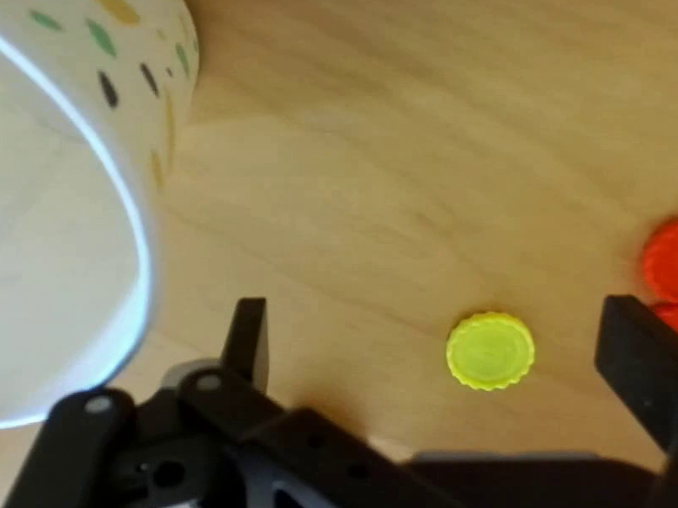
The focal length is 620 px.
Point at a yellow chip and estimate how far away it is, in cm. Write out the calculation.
Pixel: (489, 351)
Opposite edges: (445, 357), (534, 345)
Size in the image = √((534 - 445)² + (357 - 345)²) = 90 px
Real size ≈ 3.2 cm
Depth = focal length × real size / size in the image = 620 × 3.2 / 90 = 22.0 cm
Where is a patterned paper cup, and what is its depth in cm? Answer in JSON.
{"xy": [166, 77], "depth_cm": 13.8}
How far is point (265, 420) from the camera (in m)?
0.10
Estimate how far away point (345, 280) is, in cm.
22.4
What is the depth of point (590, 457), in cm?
9.7
